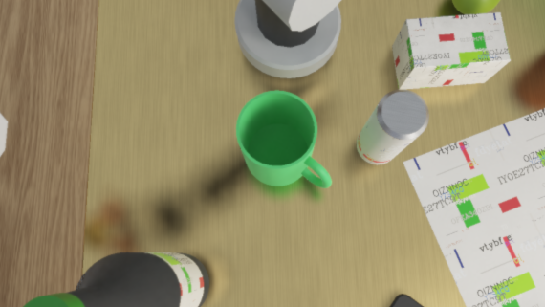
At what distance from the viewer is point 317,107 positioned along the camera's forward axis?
57.6 centimetres

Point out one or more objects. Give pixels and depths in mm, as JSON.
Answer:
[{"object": "mug", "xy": [279, 140], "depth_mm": 563}, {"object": "can", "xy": [392, 126], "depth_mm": 429}, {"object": "bottle", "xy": [116, 304], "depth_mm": 296}]

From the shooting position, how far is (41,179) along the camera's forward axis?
1.241 m

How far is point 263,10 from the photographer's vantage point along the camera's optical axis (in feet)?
1.628

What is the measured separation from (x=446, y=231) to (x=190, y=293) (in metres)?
0.317

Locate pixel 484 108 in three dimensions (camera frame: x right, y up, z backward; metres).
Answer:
(0.282, 0.060, -0.570)

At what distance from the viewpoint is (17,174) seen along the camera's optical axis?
4.086 ft

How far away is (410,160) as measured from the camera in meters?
0.557

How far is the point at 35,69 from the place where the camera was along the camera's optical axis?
1.314 meters

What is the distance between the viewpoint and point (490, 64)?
20.35 inches

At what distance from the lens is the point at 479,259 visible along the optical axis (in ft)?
1.728

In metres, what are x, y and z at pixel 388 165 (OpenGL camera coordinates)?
(0.150, -0.016, -0.556)
